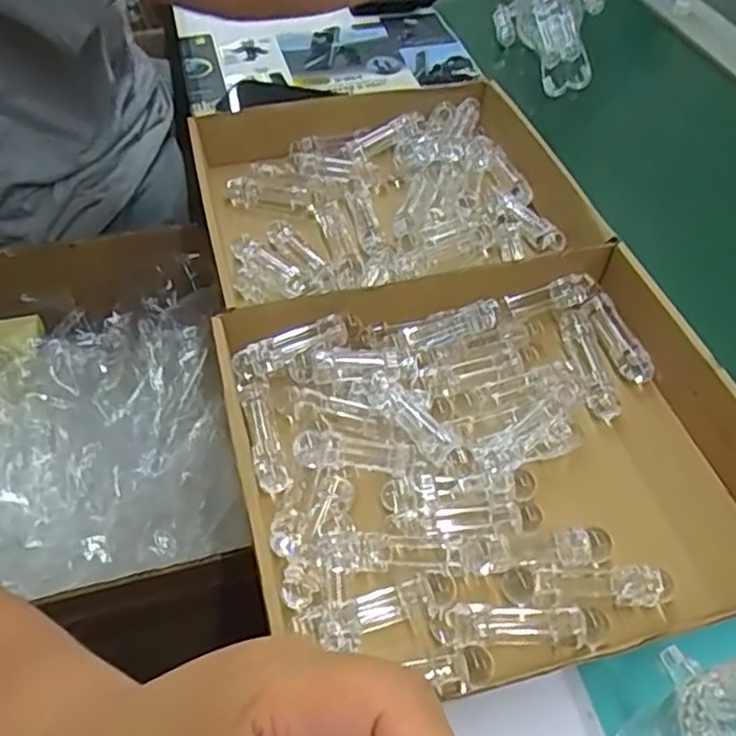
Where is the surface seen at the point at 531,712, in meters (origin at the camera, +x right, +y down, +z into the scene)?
(0.088, 0.186, 0.383)

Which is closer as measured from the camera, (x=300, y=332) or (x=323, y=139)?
(x=300, y=332)

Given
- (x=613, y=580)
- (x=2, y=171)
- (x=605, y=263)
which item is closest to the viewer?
(x=613, y=580)

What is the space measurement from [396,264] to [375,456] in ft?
0.638

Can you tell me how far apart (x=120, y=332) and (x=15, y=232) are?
0.217m

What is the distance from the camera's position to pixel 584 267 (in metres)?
0.555

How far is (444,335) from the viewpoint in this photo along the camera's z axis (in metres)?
0.522

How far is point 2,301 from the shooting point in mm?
800

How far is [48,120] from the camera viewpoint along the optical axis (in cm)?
84.8

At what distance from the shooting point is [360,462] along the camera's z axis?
45.6cm

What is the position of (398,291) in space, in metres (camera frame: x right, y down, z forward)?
(0.023, -0.056, 0.522)

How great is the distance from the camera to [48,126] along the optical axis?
851 mm

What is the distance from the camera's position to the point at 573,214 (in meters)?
0.598

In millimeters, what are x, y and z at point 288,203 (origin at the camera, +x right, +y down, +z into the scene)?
(-73, -152, 655)

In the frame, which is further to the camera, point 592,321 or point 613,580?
point 592,321

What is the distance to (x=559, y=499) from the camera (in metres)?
0.474

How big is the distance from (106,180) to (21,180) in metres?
0.096

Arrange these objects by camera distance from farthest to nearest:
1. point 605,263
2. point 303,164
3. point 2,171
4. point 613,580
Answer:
point 2,171
point 303,164
point 605,263
point 613,580

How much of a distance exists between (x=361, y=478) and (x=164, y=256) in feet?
1.486

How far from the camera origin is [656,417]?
51.3 cm

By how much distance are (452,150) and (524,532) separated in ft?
1.290

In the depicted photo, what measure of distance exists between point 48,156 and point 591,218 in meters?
0.649

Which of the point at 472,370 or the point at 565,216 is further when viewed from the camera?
the point at 565,216
